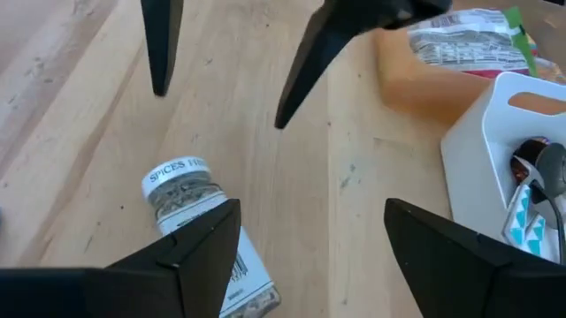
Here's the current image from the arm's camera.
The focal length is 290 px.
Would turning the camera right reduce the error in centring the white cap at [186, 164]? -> no
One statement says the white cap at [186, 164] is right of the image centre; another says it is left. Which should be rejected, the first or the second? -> the first
